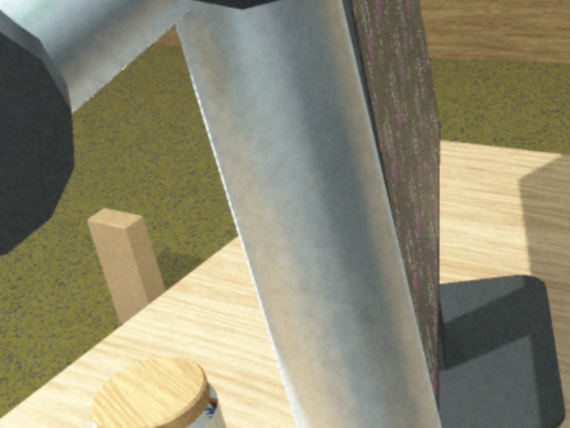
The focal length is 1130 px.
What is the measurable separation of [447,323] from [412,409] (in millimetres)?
464

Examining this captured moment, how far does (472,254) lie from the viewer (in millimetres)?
1099

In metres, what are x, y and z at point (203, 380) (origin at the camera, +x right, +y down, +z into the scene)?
(-0.056, 0.115, 0.789)

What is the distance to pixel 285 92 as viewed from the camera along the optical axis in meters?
0.446

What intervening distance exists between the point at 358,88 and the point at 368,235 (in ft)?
0.209

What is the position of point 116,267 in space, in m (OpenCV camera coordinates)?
(-0.365, 0.116, 2.470)

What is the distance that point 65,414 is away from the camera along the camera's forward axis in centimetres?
100.9

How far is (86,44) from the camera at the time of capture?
400mm

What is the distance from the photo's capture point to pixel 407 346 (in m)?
0.520

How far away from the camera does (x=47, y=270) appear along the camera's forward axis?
2.891 metres

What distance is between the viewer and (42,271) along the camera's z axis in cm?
289.0

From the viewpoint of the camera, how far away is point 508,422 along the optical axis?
0.855 meters

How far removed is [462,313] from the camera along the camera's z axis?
99.6cm

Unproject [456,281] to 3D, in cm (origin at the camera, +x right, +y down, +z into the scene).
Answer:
(15.9, 6.3, 104.3)
